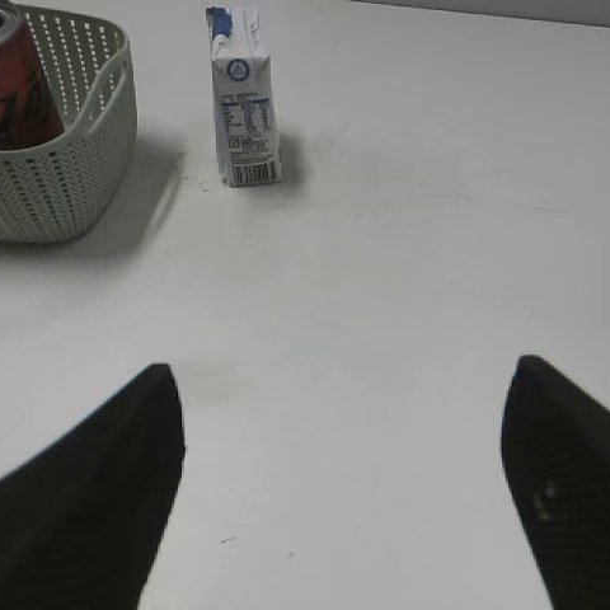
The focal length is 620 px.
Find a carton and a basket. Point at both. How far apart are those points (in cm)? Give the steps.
Carton: at (244, 95), depth ≈ 40.4 cm
Basket: at (47, 153), depth ≈ 35.3 cm
Gap across the image ≈ 11.2 cm
Depth gap = 40.4 − 35.3 = 5.1 cm
Total distance = √(gap across the image² + depth gap²) = √(11.2² + 5.1²) = 12.3 cm
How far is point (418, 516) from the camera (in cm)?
31.8
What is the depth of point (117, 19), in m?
0.601
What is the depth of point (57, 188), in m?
0.377
